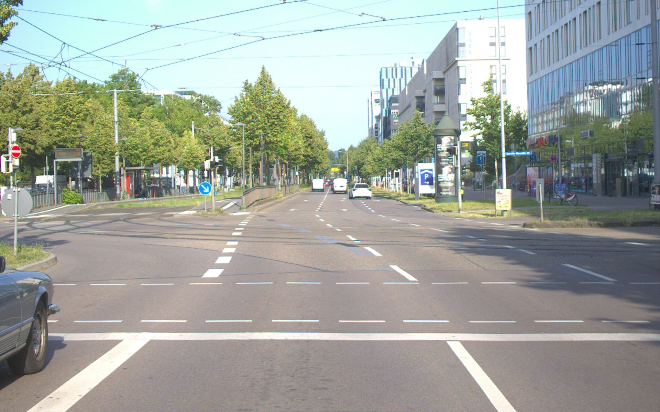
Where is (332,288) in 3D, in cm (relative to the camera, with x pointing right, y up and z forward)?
(6, -122, 1653)

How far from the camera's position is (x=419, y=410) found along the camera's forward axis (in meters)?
8.02

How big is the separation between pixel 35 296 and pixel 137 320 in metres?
4.24

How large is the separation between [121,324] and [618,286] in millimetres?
7620

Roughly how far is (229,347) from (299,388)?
2.25 metres

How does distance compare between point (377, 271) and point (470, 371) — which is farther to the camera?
point (377, 271)

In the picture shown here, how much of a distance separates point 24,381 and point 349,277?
966cm

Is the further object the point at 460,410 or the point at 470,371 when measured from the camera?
the point at 470,371

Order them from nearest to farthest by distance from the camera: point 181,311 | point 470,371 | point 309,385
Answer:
1. point 309,385
2. point 470,371
3. point 181,311

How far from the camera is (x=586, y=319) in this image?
13135 mm

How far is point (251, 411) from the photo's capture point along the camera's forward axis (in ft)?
26.0

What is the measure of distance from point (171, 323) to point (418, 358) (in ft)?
11.4

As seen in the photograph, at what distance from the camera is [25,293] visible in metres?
8.45

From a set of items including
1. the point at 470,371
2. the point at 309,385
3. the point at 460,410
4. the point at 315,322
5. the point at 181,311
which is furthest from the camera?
the point at 181,311

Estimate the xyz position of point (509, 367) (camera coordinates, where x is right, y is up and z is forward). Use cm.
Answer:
(153, -139, 992)

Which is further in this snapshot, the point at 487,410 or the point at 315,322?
the point at 315,322

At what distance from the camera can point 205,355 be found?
413 inches

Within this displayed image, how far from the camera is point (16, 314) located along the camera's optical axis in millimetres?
8188

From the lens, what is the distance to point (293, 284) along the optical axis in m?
17.1

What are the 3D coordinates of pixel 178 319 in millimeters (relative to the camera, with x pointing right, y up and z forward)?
(-1661, -1300, 13095)

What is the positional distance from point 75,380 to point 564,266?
12.7 m

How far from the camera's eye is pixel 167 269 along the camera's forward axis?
19972mm

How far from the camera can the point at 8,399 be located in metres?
8.30
